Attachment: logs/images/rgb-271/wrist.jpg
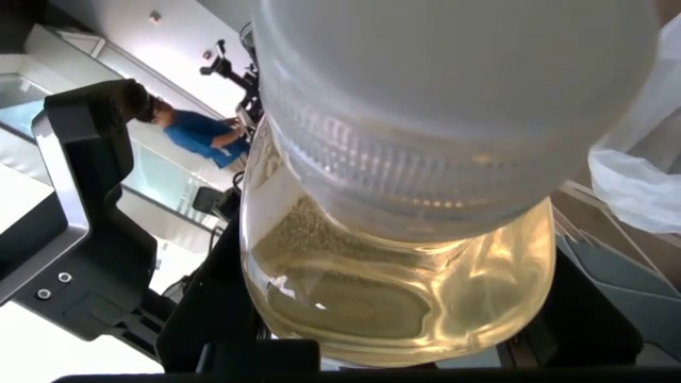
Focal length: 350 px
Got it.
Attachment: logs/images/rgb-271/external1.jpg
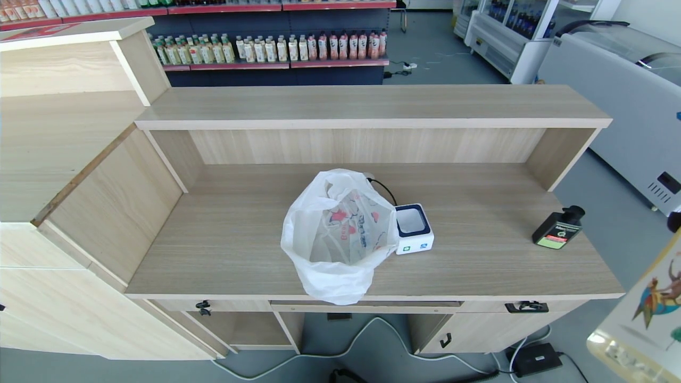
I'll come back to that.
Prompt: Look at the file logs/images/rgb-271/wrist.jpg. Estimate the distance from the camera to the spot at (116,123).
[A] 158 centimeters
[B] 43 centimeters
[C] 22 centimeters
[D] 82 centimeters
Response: C

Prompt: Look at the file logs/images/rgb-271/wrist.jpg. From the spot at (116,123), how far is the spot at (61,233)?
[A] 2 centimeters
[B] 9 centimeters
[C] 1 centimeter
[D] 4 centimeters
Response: B

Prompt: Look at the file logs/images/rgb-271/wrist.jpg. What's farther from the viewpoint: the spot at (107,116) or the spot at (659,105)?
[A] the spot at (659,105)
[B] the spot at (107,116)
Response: A

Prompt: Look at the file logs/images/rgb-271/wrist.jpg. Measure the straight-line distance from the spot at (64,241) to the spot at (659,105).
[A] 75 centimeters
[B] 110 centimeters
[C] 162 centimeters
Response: A

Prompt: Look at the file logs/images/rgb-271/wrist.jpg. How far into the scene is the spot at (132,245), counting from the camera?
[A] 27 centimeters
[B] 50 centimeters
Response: A

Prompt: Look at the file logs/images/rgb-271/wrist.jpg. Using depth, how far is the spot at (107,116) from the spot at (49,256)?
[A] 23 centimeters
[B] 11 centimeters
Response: B

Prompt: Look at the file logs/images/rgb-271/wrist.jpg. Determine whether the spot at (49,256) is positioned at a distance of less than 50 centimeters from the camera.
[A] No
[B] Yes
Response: B

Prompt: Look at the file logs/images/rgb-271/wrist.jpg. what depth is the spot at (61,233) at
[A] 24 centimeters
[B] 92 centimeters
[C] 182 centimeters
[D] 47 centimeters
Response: A

